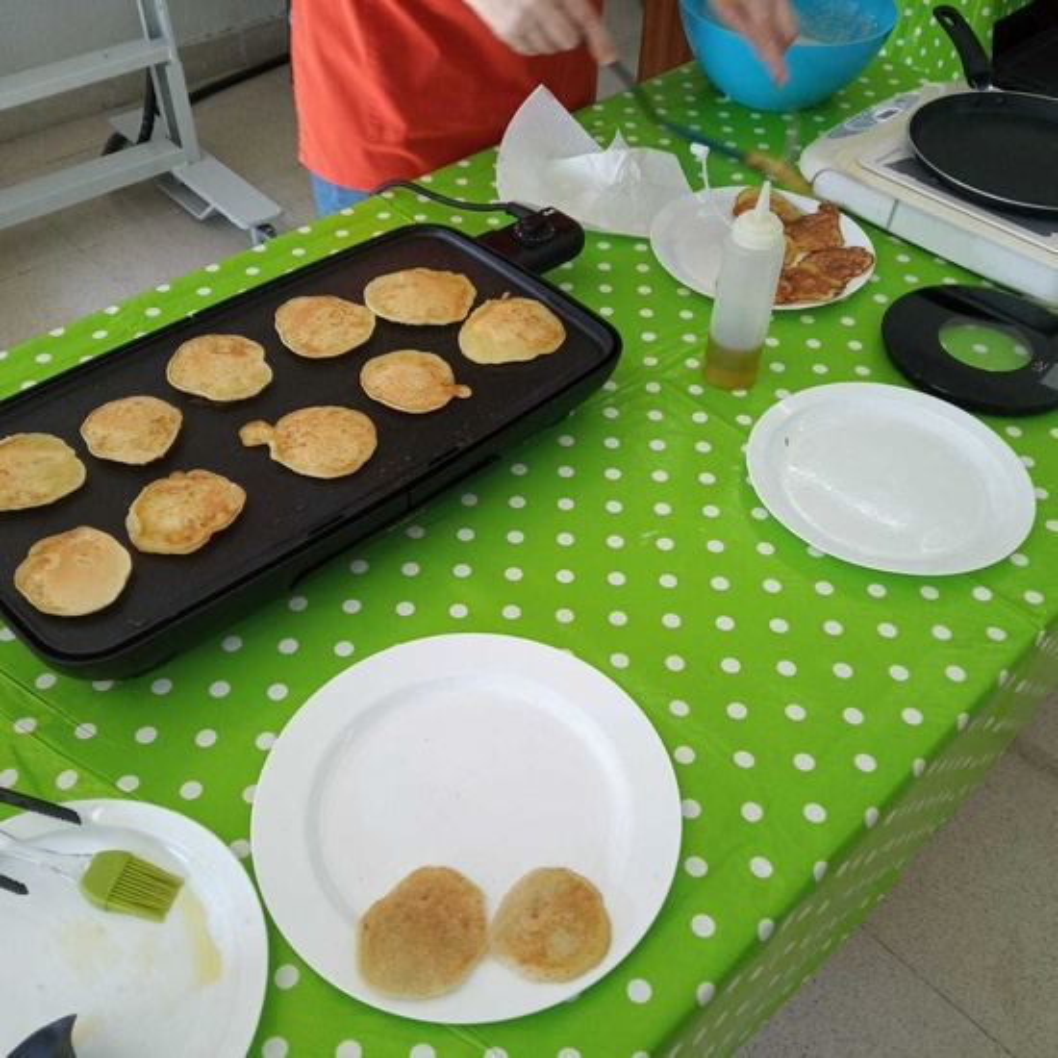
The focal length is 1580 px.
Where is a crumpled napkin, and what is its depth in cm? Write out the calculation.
Location: (583, 172)
Endpoints: (503, 141), (691, 193)
Span in pixels = sqrt((691 - 503)**2 + (193 - 141)**2) = 195 px
Real span ~ 19.7 cm
Depth = focal length * real span / span in pixels = 1580 * 19.7 / 195 = 159.6 cm
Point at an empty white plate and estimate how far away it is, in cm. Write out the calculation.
Location: (889, 479)
Endpoints: (751, 441), (1032, 518)
Span in pixels = sqrt((1032 - 751)**2 + (518 - 441)**2) = 291 px
Real span ~ 24.1 cm
Depth = focal length * real span / span in pixels = 1580 * 24.1 / 291 = 130.9 cm
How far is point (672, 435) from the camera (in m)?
1.35
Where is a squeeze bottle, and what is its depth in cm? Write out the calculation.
Location: (745, 295)
Endpoints: (726, 387), (768, 183)
Span in pixels = sqrt((768 - 726)**2 + (387 - 183)**2) = 208 px
Real span ~ 17.4 cm
Depth = focal length * real span / span in pixels = 1580 * 17.4 / 208 = 132.2 cm
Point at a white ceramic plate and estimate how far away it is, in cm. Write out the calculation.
Location: (464, 805)
Endpoints: (252, 831), (672, 774)
Span in pixels = sqrt((672 - 252)**2 + (831 - 774)**2) = 424 px
Real span ~ 29.3 cm
Depth = focal length * real span / span in pixels = 1580 * 29.3 / 424 = 109.2 cm
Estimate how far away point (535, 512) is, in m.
1.28
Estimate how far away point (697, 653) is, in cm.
118.3
